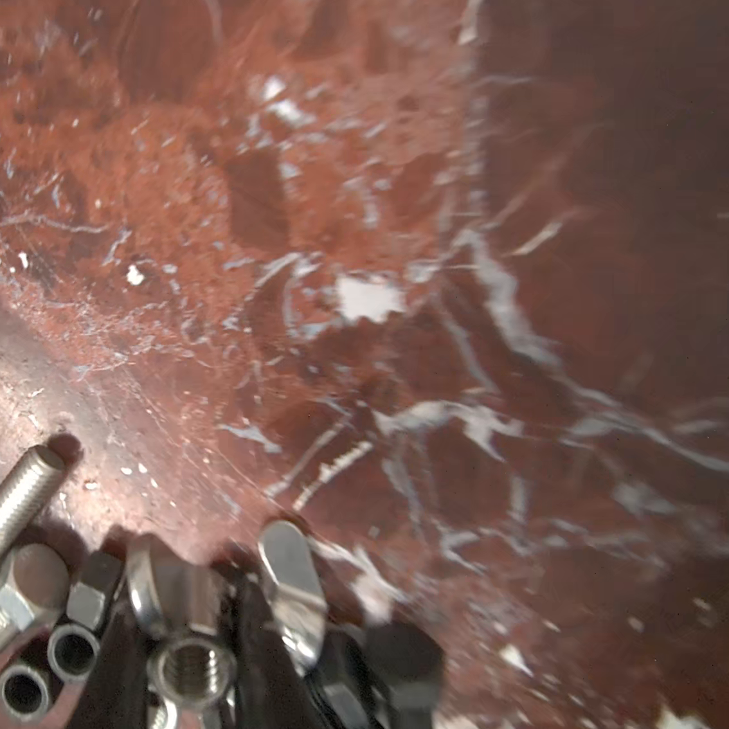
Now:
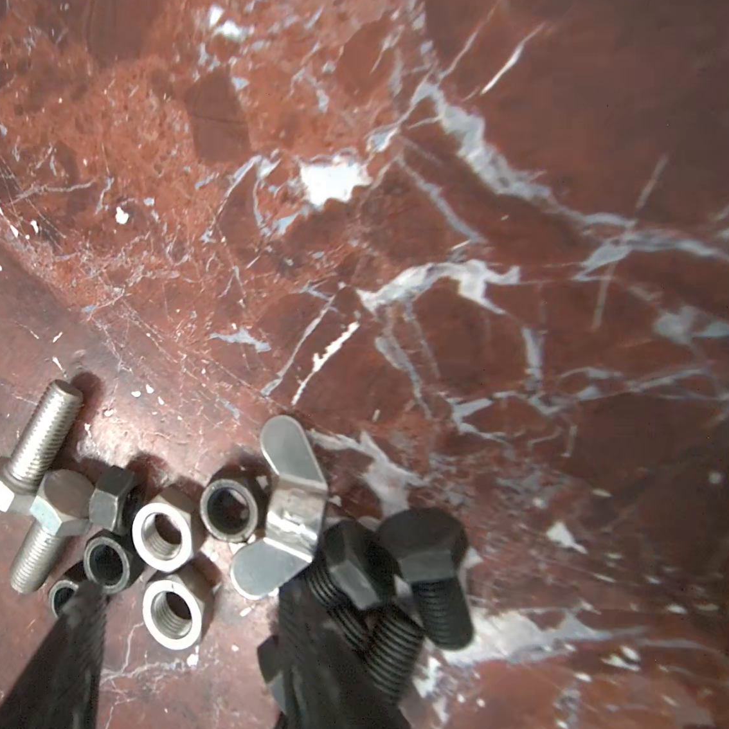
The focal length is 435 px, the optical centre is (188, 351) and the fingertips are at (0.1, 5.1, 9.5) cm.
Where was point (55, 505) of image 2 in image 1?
[25, 593]
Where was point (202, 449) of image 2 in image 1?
[193, 539]
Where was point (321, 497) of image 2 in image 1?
[319, 613]
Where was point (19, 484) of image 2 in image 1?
out of view
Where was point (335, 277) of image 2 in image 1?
[356, 394]
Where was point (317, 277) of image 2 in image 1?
[338, 390]
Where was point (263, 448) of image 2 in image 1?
[261, 549]
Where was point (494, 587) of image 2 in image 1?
[451, 696]
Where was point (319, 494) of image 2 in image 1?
[317, 610]
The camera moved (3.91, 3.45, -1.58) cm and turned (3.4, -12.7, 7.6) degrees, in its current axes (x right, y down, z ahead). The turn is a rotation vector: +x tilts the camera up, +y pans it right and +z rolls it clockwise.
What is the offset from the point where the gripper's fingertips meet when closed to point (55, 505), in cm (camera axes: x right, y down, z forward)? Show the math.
Same point in image 1: (25, 593)
Lens distortion: small
With the camera's turn undone = (25, 593) rotated by (-3.4, 12.7, -7.6) degrees = (158, 628)
Shift in y = 628 - 505 = 123 px
Pixels from centre = 628 - 351 = 277 px
Depth = (focal length × move down - pixels from centre × move ahead) / shift = (435 × 3.45 - 277 × (-1.58)) / 123 = (1500.75 - (-437.66)) / 123 = 1938.41 / 123 = 15.8 cm
Right of the camera ≈ -4.8 cm
Down from the camera ≈ 5.2 cm
From the fingertips = (right, down, depth) - fingertips = (-4.8, 5.2, 15.8) - (0.1, 5.1, 9.5) = (-4.9, 0.1, 6.3) cm
Is that point where the fingertips would close? no
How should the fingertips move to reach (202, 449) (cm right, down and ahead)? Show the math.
Same point in image 1: (193, 539)
Lens distortion: small
With the camera's turn undone = (193, 539) rotated by (-3.4, 12.7, -7.6) degrees = (321, 569)
Shift in y = 569 - 449 = 120 px
Pixels from centre = 569 - 351 = 218 px
Depth = (focal length × move down - pixels from centre × move ahead) / shift = (435 × 3.45 - 218 × (-1.58)) / 120 = (1500.75 - (-344.44)) / 120 = 1845.19 / 120 = 15.4 cm
Right of the camera ≈ 0.5 cm
Down from the camera ≈ 3.2 cm
From the fingertips = (right, down, depth) - fingertips = (0.5, 3.2, 15.4) - (0.1, 5.1, 9.5) = (0.4, -1.9, 5.9) cm
Is that point where the fingertips would close? no
